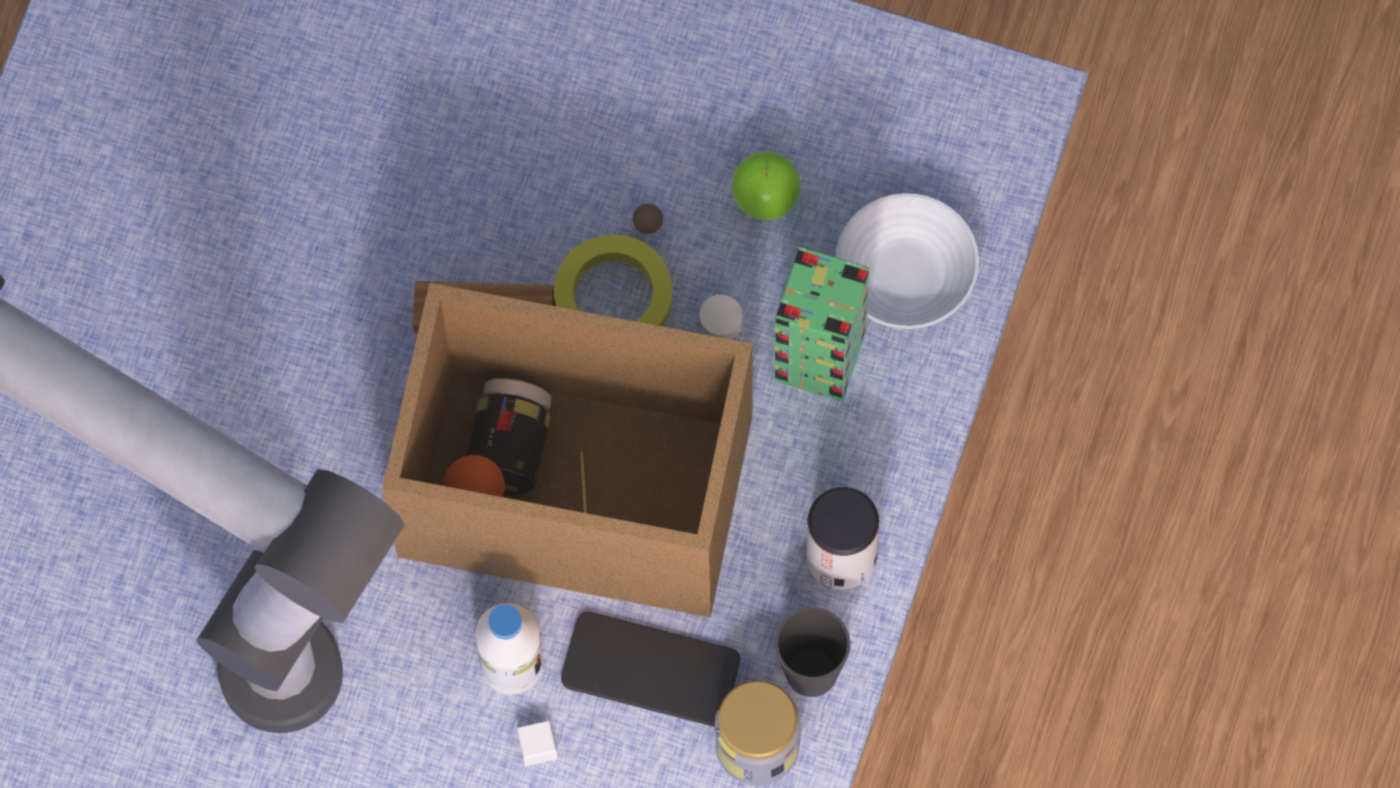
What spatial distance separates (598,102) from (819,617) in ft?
1.915

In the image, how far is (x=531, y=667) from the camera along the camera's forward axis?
5125 mm

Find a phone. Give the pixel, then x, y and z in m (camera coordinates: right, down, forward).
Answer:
[649, 668], at (-0.047, 0.255, 5.180)

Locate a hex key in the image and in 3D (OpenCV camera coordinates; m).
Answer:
(583,482), at (-0.110, 0.083, 5.238)

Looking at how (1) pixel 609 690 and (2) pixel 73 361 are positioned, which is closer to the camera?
(2) pixel 73 361

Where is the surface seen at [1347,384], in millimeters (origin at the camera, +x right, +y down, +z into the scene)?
(725, -11, 6240)

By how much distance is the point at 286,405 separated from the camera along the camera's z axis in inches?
207.56

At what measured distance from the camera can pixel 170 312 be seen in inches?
208.74

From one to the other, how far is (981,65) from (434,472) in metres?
0.664

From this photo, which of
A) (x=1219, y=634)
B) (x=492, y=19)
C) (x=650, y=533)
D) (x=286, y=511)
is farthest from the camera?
(x=1219, y=634)

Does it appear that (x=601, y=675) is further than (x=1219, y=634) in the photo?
No

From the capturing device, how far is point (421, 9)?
5396 mm

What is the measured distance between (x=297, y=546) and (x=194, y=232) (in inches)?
32.58

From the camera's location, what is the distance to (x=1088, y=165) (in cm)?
632.4

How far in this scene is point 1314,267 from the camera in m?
6.284

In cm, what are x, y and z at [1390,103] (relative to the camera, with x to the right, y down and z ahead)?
(78.6, -33.1, 634.4)

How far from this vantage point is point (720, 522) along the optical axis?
16.675ft

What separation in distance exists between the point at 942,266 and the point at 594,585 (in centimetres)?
46.2

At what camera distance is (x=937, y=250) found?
530.9cm
